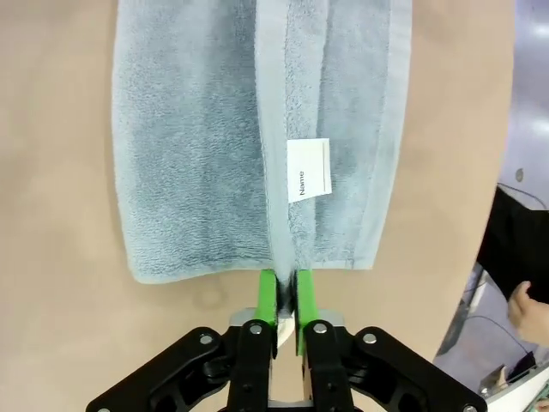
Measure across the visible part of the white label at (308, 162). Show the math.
True size: about 3.3 cm
Edge pixels: (307, 139), (310, 198)
Apparent size = sqrt((310 - 307)^2 + (198 - 139)^2) = 59 px
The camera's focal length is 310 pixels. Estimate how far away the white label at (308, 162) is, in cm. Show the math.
Depth = focal length * true size / apparent size = 310 * 3.3 / 59 = 17.3 cm
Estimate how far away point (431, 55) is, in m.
0.180
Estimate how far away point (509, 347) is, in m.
1.976
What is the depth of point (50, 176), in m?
0.163
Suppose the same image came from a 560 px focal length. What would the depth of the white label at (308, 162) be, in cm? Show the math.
Depth = focal length * true size / apparent size = 560 * 3.3 / 59 = 31.3 cm
